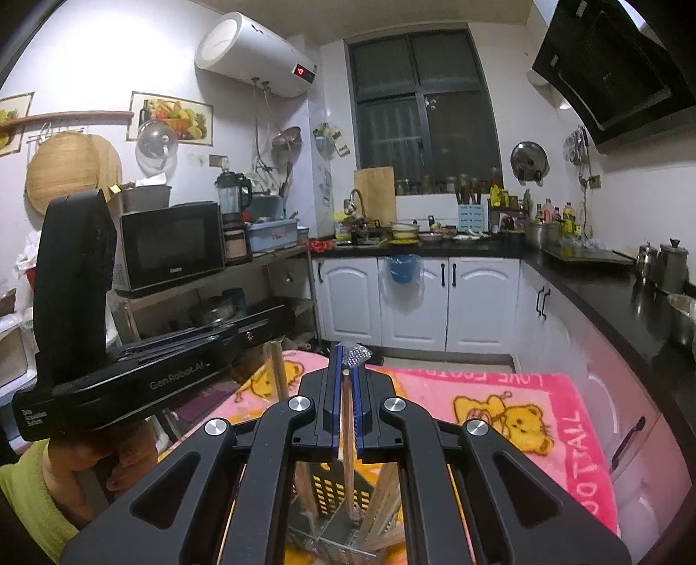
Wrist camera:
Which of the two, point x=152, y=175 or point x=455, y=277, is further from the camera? point x=455, y=277
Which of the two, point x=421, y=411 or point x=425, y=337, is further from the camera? point x=425, y=337
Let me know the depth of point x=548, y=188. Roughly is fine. 5ft
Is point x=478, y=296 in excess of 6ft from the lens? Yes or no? no
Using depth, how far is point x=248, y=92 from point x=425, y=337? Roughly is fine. 7ft
